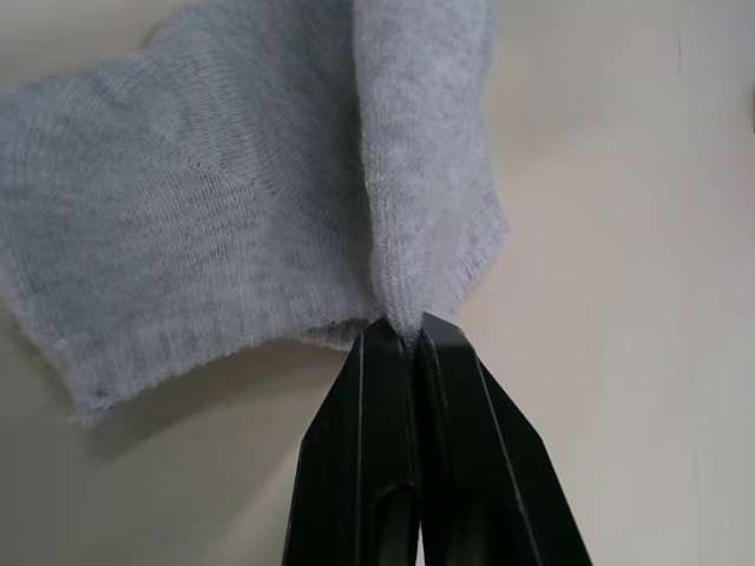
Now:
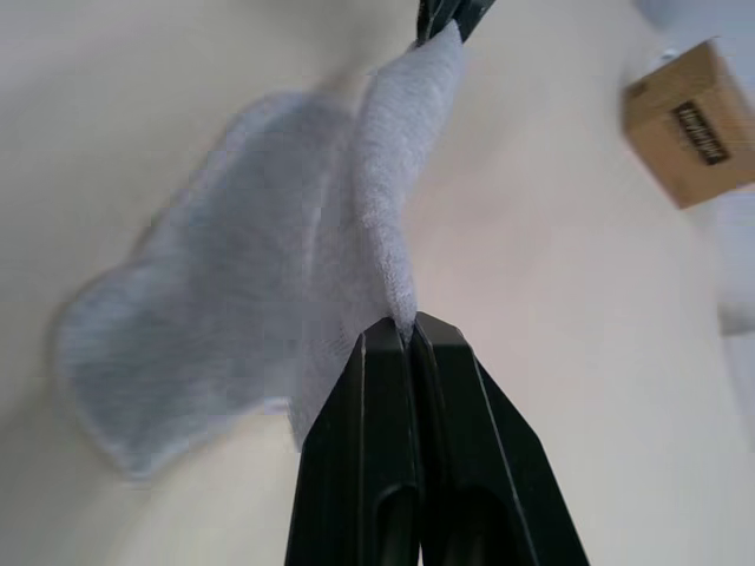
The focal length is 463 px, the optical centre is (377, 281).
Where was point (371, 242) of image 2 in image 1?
moved
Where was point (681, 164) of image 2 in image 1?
out of view
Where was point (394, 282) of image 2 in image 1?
moved
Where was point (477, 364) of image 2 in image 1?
on the gripper
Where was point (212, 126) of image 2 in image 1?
out of view
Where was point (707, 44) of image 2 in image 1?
out of view
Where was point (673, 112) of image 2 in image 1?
out of view
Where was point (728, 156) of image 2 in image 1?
out of view
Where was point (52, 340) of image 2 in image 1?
out of view
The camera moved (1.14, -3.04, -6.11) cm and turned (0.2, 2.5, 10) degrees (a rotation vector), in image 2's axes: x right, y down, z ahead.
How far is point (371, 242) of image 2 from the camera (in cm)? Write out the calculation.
Match in image 1: it moved, so can't triangulate
Depth by eye ≈ 9.5 cm
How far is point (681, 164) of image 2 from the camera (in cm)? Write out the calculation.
Match in image 1: out of view, so can't triangulate
Depth by eye ≈ 49.0 cm
